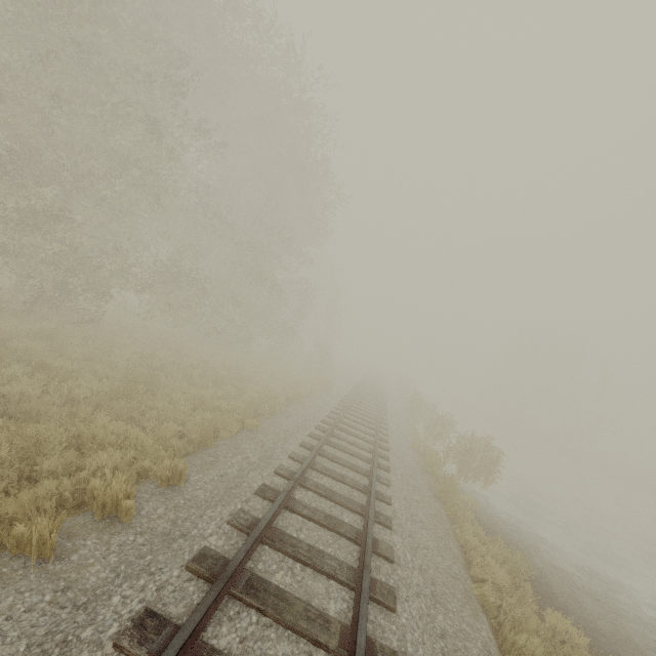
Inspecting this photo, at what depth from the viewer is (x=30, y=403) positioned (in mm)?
6617

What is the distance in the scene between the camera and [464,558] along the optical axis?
289 inches

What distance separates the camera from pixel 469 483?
1381cm

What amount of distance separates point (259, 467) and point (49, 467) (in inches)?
133

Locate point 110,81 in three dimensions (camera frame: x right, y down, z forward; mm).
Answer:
(-6682, -7563, 10062)

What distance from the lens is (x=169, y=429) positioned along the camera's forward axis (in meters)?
7.18

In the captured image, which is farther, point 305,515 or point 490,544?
point 490,544

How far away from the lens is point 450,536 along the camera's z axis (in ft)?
23.8

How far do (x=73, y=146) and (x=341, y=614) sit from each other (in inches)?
589

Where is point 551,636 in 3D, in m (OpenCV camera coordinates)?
(3.81, 5.24, 5.58)

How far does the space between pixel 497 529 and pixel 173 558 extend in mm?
9973

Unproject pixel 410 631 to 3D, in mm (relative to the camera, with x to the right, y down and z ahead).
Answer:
(1006, 3706, 4000)

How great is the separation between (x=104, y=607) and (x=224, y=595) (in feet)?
3.60

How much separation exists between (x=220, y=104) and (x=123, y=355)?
1338cm

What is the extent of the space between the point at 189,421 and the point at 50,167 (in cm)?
1002

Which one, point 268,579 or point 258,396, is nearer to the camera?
point 268,579

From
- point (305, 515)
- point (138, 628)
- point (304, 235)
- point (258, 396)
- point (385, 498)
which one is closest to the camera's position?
point (138, 628)

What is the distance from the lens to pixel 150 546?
3.97 metres

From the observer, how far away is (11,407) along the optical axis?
6367 millimetres

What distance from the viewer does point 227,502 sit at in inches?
202

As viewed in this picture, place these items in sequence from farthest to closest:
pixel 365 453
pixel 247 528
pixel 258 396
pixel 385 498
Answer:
1. pixel 258 396
2. pixel 365 453
3. pixel 385 498
4. pixel 247 528

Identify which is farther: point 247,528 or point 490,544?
point 490,544

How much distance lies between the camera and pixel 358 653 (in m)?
3.19
